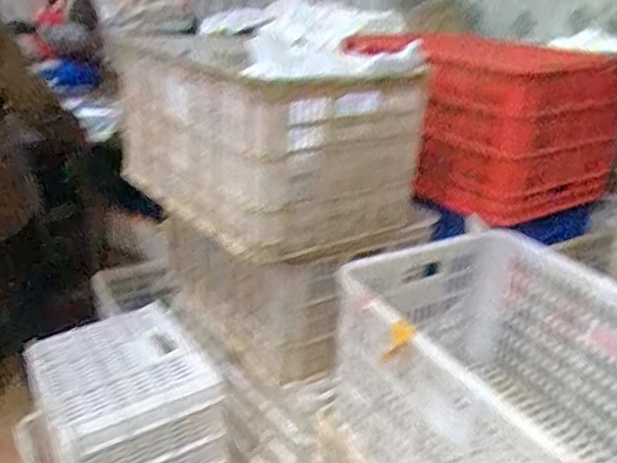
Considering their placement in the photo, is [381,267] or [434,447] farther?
[381,267]

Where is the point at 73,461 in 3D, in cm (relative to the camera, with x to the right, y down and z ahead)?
(-47.6, 46.5, 118.9)

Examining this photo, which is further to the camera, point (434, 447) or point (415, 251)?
point (415, 251)

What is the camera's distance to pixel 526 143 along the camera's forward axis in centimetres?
124.0

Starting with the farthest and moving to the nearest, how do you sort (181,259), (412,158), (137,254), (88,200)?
1. (137,254)
2. (88,200)
3. (181,259)
4. (412,158)

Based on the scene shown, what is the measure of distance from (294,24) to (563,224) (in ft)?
5.101

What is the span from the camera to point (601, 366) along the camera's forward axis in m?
1.064

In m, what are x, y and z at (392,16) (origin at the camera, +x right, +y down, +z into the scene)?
(0.346, -0.887, 2.423)

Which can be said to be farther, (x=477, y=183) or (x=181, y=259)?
(x=181, y=259)

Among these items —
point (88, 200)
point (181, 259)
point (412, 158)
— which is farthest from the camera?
point (88, 200)

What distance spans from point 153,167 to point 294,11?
1.488 meters

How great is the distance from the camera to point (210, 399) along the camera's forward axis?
127.2 centimetres

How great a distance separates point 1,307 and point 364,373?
175.9 centimetres

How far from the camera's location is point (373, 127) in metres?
1.107

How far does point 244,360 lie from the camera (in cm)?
131.7

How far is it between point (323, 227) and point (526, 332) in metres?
0.478

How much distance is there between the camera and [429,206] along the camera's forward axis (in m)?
1.304

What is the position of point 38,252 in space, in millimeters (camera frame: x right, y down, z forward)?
(-952, 73, 2072)

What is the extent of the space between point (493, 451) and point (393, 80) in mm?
653

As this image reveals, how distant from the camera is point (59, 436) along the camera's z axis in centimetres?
119.5

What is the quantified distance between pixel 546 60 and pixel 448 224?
0.396 m

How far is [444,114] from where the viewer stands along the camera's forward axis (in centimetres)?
122.8

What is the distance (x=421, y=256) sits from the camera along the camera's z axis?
1139mm
